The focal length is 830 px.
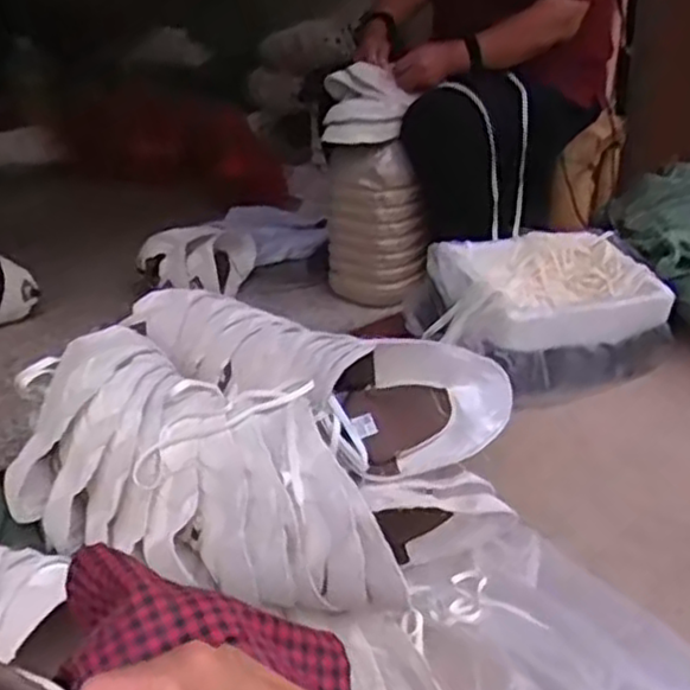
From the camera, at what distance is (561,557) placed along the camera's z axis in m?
1.052

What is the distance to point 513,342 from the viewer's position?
1268mm

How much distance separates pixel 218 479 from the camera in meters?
0.799

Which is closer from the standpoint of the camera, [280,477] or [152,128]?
[280,477]

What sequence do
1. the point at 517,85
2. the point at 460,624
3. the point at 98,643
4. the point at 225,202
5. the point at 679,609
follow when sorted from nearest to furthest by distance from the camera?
1. the point at 98,643
2. the point at 460,624
3. the point at 679,609
4. the point at 517,85
5. the point at 225,202

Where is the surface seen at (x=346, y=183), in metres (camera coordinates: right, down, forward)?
(0.003, -0.292, 1.496)

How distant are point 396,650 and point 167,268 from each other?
3.095 feet

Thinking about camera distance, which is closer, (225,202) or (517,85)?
(517,85)

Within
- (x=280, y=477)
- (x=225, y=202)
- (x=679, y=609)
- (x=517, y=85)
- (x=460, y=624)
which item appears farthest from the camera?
(x=225, y=202)

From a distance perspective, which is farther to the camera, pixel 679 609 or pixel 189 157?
pixel 189 157

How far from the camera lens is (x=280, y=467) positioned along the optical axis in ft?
2.625

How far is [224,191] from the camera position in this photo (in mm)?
2124

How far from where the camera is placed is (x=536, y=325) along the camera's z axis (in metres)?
1.264

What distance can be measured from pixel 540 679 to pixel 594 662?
0.066 meters

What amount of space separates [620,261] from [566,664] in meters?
0.756

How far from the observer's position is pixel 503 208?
1.486 meters

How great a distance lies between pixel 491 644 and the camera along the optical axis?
2.970ft

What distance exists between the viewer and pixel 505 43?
140.9 cm

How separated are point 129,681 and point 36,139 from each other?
7.406ft

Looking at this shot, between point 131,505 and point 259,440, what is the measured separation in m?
0.136

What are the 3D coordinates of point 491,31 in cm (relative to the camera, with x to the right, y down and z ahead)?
(24.8, -53.1, 140.3)

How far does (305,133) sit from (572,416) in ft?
4.201

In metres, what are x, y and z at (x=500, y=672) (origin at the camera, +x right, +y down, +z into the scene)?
(0.164, 0.346, 0.884)
